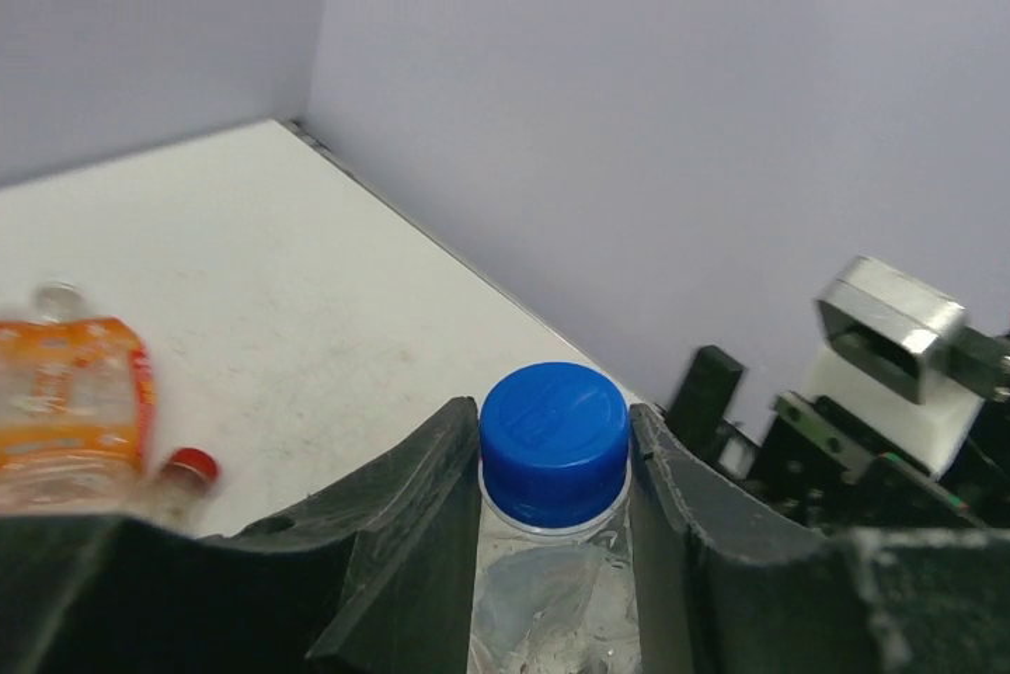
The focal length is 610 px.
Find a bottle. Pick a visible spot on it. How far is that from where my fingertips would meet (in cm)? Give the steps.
Where the fingertips would meet: at (553, 413), depth ≈ 14.9 cm
Bottle: at (170, 494), depth ≈ 43.4 cm
Ahead = object depth - fingertip depth = 43.4 - 14.9 = 28.5 cm
Right of the fingertips ≈ -28.7 cm
Down from the fingertips ≈ 9.2 cm
Straight-line distance = sqrt(ahead^2 + right^2 + down^2) = sqrt(28.5^2 + (-28.7)^2 + 9.2^2) = 41.5 cm
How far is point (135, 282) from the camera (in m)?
0.573
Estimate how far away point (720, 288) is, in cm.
73.0
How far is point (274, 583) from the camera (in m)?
0.046
